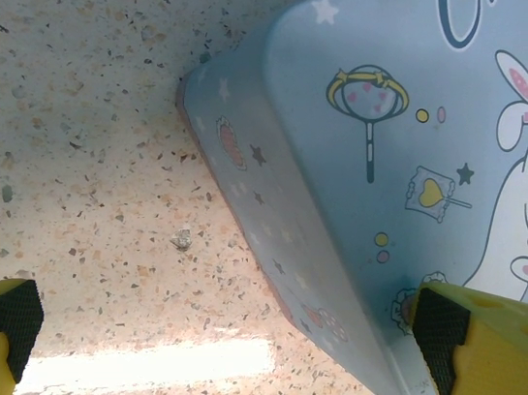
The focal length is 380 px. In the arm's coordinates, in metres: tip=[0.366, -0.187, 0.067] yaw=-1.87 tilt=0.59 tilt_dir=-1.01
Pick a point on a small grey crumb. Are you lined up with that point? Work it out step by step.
Small grey crumb: at (182, 239)
Where the gripper would land: (165, 246)
Error right in the picture ≈ 0.007 m
Error up in the picture ≈ 0.002 m
Picture right, in the arm's axes = (cos(yaw), sin(yaw)) = (cos(-1.87), sin(-1.87)) = (-0.295, -0.956)
Picture up, in the arm's axes = (-sin(yaw), cos(yaw)) = (0.956, -0.295)
Move = error right * picture right + error up * picture up = 0.007 * (-0.295, -0.956) + 0.002 * (0.956, -0.295) = (0.000, -0.007) m
Goal = tip + move = (0.366, -0.187) + (0.000, -0.007) = (0.366, -0.194) m
Length of the move = sqrt(0.000^2 + (-0.007)^2) = 0.007 m
Lined up (within 0.02 m)? 0.007 < 0.02, so yes
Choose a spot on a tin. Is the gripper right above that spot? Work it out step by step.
Tin: at (362, 172)
Where the gripper would land: (165, 246)
Error right in the picture ≈ 0.024 m
Error up in the picture ≈ 0.033 m
Picture right, in the arm's axes = (cos(yaw), sin(yaw)) = (cos(-1.87), sin(-1.87)) = (-0.295, -0.956)
Picture up, in the arm's axes = (-sin(yaw), cos(yaw)) = (0.956, -0.295)
Move = error right * picture right + error up * picture up = 0.024 * (-0.295, -0.956) + 0.033 * (0.956, -0.295) = (0.024, -0.033) m
Goal = tip + move = (0.366, -0.187) + (0.024, -0.033) = (0.390, -0.220) m
Length of the move = sqrt(0.024^2 + (-0.033)^2) = 0.041 m
Lined up (within 0.02 m)? 0.041 >= 0.02, so no
